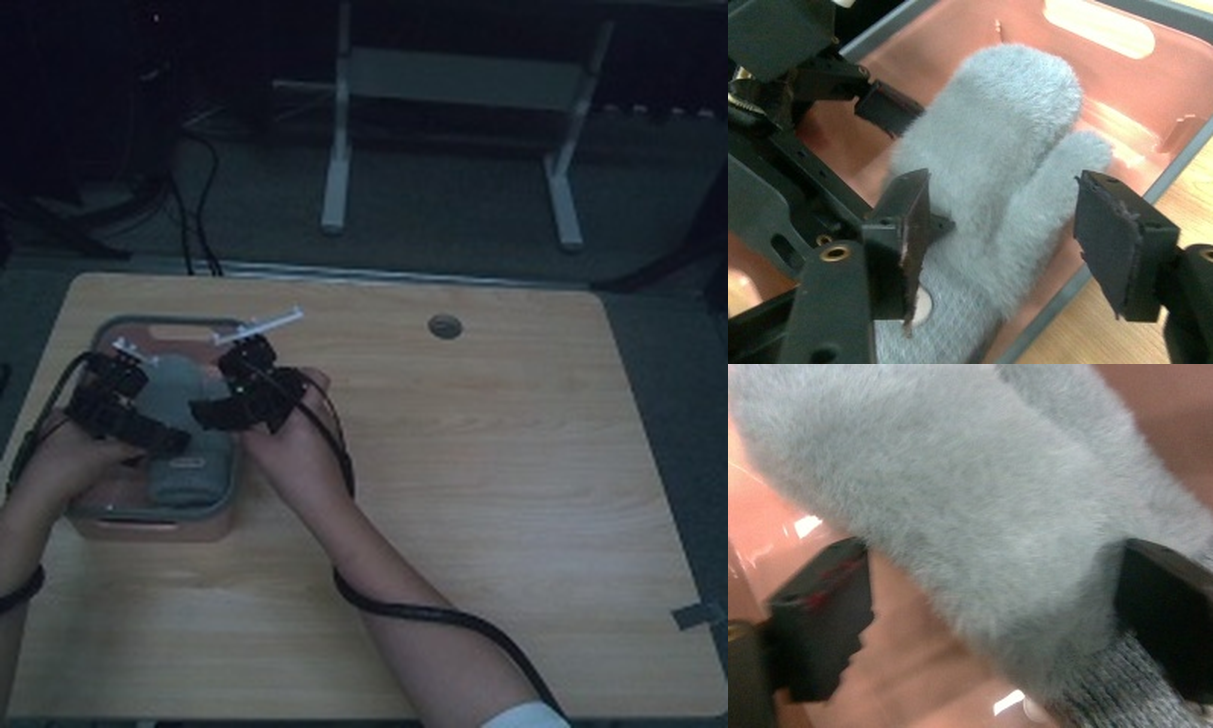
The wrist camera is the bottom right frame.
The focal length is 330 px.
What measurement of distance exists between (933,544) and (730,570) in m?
0.109

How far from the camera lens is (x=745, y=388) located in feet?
0.290

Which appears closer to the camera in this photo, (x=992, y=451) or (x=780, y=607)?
(x=780, y=607)

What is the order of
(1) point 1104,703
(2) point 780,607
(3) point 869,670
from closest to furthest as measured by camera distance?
(2) point 780,607, (1) point 1104,703, (3) point 869,670

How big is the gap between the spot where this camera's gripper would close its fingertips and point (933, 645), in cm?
5.5

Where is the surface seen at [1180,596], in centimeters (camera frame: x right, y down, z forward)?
(4.7, 1.1, 7.4)

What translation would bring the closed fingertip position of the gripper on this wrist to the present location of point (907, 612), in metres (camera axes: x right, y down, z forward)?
(-0.036, 0.022, 0.032)

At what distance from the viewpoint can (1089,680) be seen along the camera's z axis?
3.66 inches

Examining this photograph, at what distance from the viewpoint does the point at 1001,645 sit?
93 mm

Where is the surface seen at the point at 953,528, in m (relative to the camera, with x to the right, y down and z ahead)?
(-0.005, -0.005, 0.095)

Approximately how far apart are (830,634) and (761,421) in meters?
0.063

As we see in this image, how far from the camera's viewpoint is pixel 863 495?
9.2 centimetres

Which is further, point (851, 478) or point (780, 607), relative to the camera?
point (851, 478)

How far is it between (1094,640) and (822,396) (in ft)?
0.350

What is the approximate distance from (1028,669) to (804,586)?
2.50 inches

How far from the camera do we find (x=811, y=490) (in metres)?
0.092

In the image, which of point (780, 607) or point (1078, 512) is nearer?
point (780, 607)

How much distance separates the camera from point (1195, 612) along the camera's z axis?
70 millimetres

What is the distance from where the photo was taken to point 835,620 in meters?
0.072

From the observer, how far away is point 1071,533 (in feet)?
0.325

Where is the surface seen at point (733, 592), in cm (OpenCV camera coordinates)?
(-10.3, 2.0, 14.0)

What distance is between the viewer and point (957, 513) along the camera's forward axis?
0.095 m

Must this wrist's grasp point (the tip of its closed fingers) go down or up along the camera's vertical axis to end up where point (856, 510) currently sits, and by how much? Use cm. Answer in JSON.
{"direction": "up", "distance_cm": 1.8}

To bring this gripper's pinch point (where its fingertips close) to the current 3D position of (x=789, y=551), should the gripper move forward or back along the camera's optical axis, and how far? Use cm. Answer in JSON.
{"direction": "forward", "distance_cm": 3.5}

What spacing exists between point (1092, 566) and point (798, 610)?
7.8cm

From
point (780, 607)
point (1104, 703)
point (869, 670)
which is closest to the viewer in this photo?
point (780, 607)

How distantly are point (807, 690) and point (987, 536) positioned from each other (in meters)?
0.058
